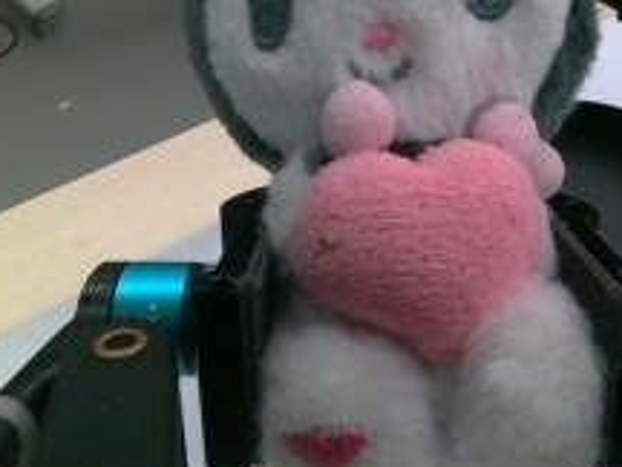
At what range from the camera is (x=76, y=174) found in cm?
121.8

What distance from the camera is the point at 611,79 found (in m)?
0.431

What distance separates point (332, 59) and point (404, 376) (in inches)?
1.36

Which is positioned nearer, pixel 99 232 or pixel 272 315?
pixel 272 315

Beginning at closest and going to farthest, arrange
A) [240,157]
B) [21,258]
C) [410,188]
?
[410,188]
[21,258]
[240,157]

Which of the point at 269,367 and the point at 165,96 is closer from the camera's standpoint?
the point at 269,367

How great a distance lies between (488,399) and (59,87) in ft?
4.683

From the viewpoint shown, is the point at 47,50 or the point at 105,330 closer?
the point at 105,330

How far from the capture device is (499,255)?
6.2 centimetres

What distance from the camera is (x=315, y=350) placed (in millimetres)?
69

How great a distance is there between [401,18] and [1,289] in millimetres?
326

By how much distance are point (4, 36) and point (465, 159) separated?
159.4 centimetres

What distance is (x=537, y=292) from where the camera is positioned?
67mm

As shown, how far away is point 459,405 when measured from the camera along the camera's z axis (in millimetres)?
66

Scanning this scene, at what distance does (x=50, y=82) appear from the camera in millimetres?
1349

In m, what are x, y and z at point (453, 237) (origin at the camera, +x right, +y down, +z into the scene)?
(0.014, 0.000, 0.060)

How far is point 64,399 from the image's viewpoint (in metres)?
0.062

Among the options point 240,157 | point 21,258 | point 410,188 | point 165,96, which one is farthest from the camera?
point 165,96

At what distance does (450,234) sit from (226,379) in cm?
3.2

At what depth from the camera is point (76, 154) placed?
1244 millimetres

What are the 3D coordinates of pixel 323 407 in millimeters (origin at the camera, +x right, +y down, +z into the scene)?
(1, 18, 67)

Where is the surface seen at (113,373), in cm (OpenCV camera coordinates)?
(-2.0, 1.4, 6.7)

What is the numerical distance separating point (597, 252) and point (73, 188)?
34.7cm
